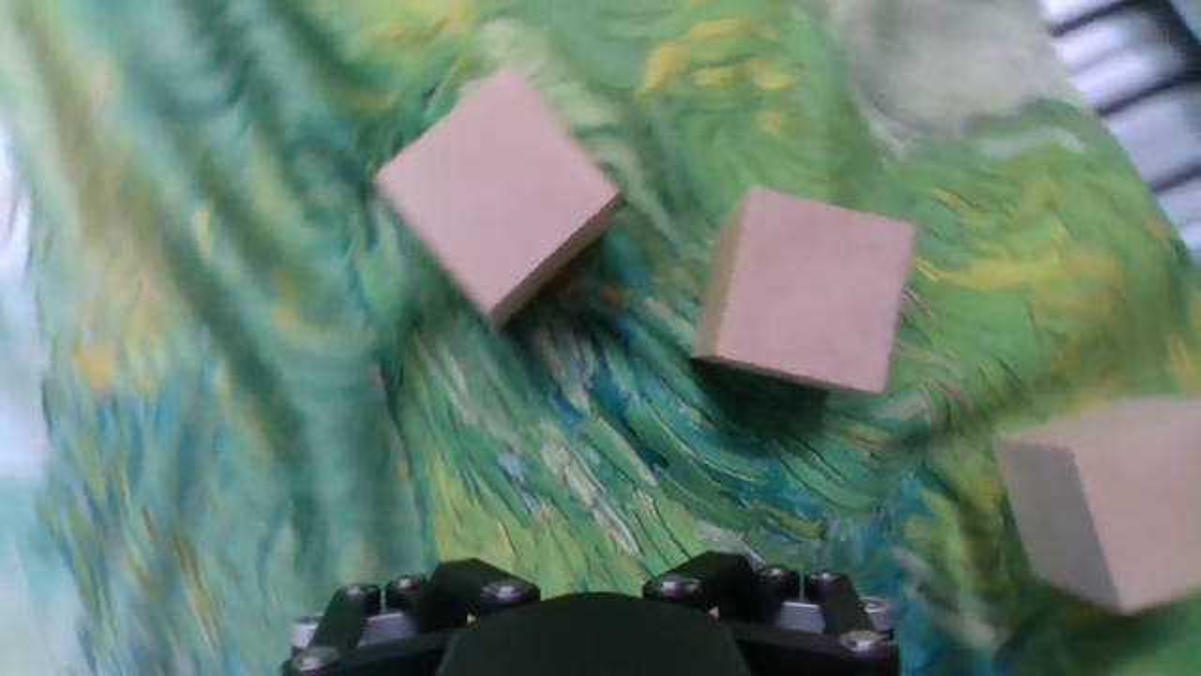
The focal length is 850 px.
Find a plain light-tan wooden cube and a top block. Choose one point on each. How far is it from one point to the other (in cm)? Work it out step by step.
Plain light-tan wooden cube: at (811, 256), depth ≈ 28.1 cm
Top block: at (501, 196), depth ≈ 27.7 cm
Gap in the image plane ≈ 10.4 cm
Depth gap = 28.1 - 27.7 = 0.4 cm
Straight-line distance = √(gap in the image plane² + depth gap²) = √(10.4² + 0.4²) = 10.4 cm
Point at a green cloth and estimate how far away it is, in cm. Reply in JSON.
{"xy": [319, 438], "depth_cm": 32.0}
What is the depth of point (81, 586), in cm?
32.1
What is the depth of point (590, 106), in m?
0.339
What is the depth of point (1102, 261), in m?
0.335
